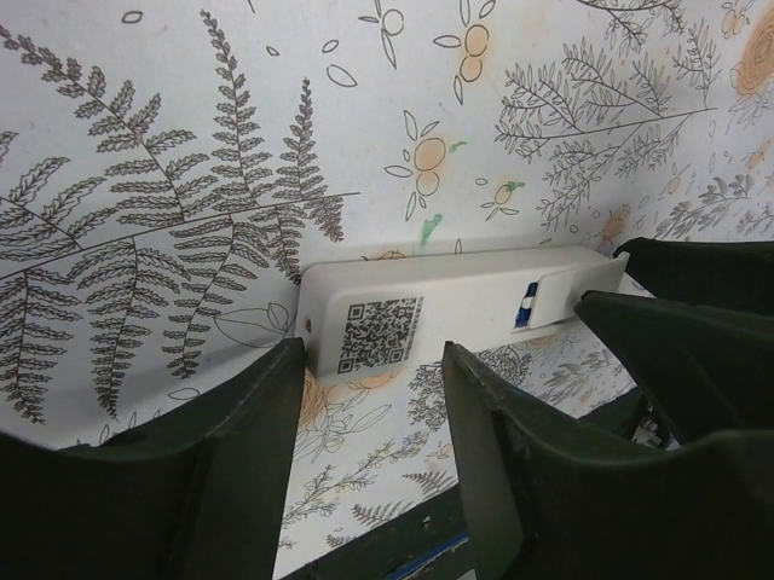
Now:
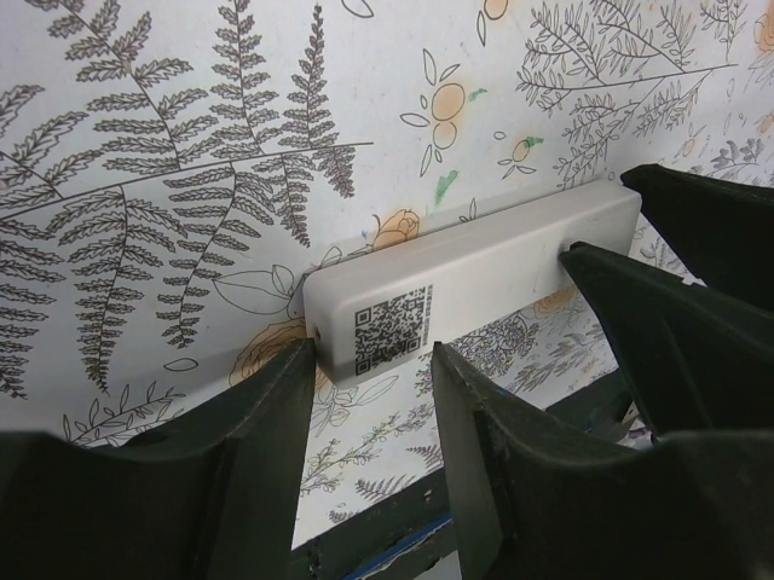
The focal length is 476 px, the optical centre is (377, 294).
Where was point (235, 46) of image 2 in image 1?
[233, 117]
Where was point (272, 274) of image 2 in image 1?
[268, 312]
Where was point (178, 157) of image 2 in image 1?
[182, 211]
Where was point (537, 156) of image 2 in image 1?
[519, 199]
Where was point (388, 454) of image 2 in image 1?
[384, 481]
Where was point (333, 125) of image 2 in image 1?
[322, 178]
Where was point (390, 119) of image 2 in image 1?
[375, 171]
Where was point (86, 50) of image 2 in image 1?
[105, 127]
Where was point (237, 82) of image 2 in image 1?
[235, 146]
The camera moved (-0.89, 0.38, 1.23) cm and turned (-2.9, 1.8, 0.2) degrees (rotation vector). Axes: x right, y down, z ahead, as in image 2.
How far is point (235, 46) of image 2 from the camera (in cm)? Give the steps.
In image 1: (233, 117)
Lens distortion: small
Without the rotation = (233, 117) rotated by (2.9, -1.8, -0.2) degrees = (213, 88)
Parallax in y = 88 - 46 = 42 px
Pixels from centre = 88 - 294 = -206 px
Depth = (focal length · move down - pixels from centre · move ahead) / parallax = (476 · 0.38 - (-206) · 1.23) / 42 = (180.88 - (-253.38)) / 42 = 434.26 / 42 = 10.3 cm
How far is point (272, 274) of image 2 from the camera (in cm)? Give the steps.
In image 1: (268, 312)
Lens distortion: small
Without the rotation = (268, 312) rotated by (2.9, -1.8, -0.2) degrees = (252, 288)
Parallax in x = 252 - 272 = -20 px
Pixels from centre = 252 - 377 = -125 px
Depth = (focal length · move right - pixels from centre · move ahead) / parallax = (476 · (-0.89) - (-125) · 1.23) / (-20) = (-423.64 - (-153.75)) / (-20) = -269.89 / (-20) = 13.5 cm
